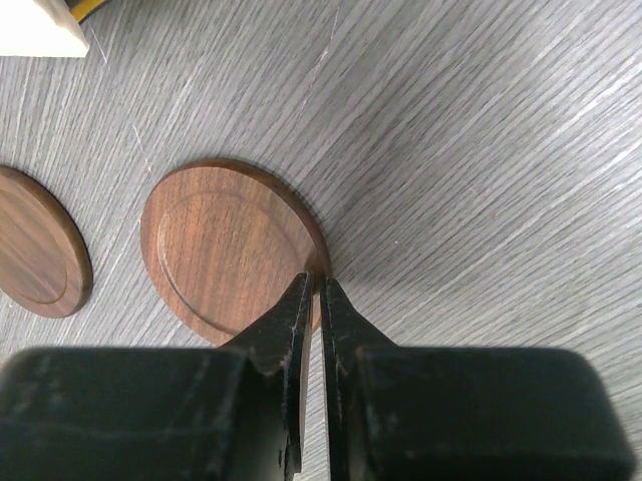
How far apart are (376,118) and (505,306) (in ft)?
0.254

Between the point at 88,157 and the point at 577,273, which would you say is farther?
the point at 88,157

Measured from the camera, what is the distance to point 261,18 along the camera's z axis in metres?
0.126

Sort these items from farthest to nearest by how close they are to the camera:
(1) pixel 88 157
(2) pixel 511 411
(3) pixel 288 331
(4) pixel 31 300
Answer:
(4) pixel 31 300 > (1) pixel 88 157 > (3) pixel 288 331 > (2) pixel 511 411

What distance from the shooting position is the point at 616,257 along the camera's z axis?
117 mm

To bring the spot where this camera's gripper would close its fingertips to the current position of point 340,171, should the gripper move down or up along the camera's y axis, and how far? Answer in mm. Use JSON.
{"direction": "up", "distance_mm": 42}

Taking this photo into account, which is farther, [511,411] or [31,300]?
[31,300]

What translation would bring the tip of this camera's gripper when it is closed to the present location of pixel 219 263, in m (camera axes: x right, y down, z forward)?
(-0.040, -0.008, 0.015)

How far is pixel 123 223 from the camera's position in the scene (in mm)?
186

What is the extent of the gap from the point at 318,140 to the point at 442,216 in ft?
0.162

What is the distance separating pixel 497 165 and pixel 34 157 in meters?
0.207

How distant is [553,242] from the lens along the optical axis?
0.399ft

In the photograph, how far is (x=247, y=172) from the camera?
14.3cm

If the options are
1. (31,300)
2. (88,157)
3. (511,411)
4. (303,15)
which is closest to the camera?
(511,411)

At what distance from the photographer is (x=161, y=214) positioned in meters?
0.165

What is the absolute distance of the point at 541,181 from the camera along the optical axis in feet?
0.381

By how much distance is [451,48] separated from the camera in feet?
0.364

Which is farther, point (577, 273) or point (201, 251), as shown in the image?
point (201, 251)

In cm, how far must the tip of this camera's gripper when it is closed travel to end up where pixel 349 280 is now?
1.4

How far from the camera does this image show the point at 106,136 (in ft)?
0.554

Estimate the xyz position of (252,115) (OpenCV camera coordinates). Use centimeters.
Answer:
(-2.5, -4.5, 14.1)

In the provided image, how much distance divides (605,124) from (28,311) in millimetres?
309

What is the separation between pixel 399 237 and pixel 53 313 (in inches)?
8.15

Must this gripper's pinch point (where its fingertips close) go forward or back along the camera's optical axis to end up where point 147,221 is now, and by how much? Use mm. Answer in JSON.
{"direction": "forward", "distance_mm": 20}

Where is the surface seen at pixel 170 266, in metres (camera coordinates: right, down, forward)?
(-0.068, 0.012, 0.176)

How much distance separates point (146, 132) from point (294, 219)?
0.075m

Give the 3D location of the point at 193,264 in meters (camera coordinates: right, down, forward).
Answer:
(-0.056, 0.010, 0.170)
